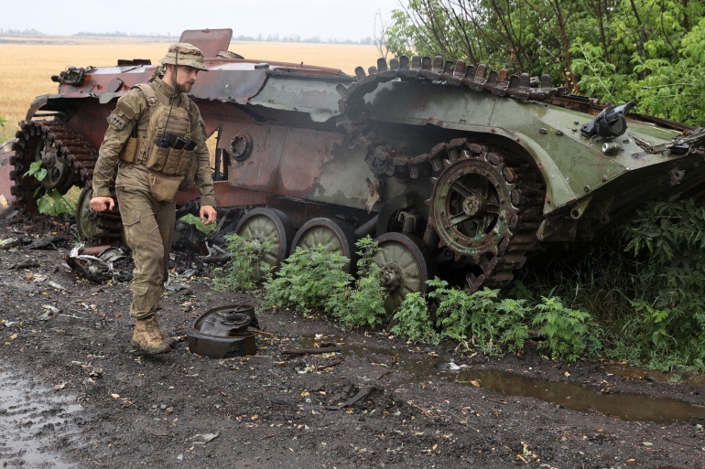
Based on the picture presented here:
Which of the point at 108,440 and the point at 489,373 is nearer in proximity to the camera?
the point at 108,440

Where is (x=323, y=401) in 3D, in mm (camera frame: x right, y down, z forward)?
(-189, 1099, 5305)

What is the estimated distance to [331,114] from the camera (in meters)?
7.91

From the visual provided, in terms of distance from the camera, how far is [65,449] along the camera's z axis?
4426mm

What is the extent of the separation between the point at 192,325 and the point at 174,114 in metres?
1.63

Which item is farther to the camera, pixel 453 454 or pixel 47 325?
pixel 47 325

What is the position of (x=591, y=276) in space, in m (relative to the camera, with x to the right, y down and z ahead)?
(2.19, 0.38, 7.38)

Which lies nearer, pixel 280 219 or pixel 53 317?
pixel 53 317

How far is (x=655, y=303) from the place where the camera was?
266 inches

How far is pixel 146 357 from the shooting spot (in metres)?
5.99

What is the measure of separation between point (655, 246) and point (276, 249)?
3.73 metres

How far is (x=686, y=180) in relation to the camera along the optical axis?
6391 millimetres

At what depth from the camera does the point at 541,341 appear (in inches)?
262

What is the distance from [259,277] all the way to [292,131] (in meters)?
1.70

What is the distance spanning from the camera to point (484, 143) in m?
6.80

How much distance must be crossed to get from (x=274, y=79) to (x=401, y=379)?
14.1ft

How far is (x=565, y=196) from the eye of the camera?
5.99 meters

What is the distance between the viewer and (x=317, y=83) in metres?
8.43

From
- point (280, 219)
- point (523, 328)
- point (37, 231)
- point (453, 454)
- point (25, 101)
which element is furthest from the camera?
point (25, 101)

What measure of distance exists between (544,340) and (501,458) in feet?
7.82

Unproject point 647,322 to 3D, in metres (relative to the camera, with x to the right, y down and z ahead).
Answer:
(2.44, 0.73, 6.69)

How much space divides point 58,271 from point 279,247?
242 centimetres

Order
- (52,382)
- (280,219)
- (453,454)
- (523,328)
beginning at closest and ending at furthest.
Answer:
(453,454), (52,382), (523,328), (280,219)
